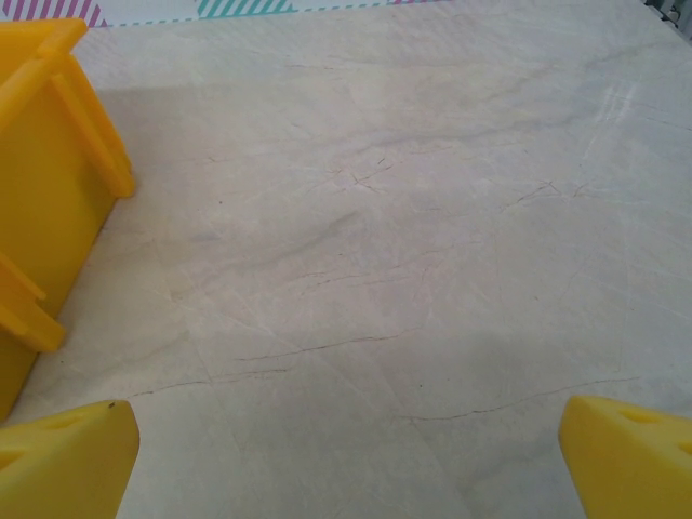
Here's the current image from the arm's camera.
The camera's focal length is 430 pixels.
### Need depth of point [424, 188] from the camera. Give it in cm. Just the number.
22.2

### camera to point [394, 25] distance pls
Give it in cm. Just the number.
34.2

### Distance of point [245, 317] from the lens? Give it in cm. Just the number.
17.9

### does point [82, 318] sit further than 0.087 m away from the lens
yes

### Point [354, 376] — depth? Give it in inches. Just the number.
6.3

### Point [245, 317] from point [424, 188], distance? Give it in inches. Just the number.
4.4

